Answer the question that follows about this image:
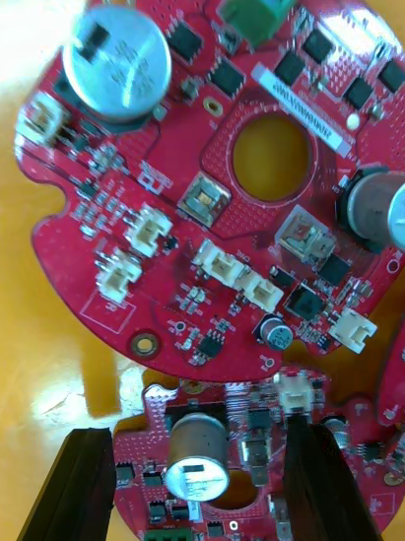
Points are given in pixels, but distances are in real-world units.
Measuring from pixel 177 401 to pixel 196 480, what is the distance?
2.0cm

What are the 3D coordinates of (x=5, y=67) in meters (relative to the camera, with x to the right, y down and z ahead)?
(-0.039, -0.040, 0.075)

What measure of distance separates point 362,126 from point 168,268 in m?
0.054

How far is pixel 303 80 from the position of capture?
3.15 inches

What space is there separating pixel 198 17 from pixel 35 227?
0.052 metres

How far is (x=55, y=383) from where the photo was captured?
106 millimetres

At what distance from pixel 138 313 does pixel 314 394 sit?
0.054 meters

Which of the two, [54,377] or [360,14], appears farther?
[54,377]

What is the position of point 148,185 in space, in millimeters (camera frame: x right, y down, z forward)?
(-11, -17, 78)

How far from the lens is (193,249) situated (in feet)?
0.275

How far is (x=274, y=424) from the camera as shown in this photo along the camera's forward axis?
11.0cm

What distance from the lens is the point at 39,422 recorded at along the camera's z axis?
11.1 cm

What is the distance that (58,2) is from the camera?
7.2cm

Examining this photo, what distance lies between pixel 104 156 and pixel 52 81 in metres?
0.016

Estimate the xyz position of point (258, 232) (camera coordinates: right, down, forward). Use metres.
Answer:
(0.013, -0.009, 0.086)

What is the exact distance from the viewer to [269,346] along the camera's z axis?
0.293 feet

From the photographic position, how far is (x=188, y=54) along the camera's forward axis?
7.3cm

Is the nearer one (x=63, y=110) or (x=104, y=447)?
(x=63, y=110)

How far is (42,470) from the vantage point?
0.118m

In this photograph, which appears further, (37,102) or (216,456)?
(216,456)

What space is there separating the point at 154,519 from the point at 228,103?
0.424 ft
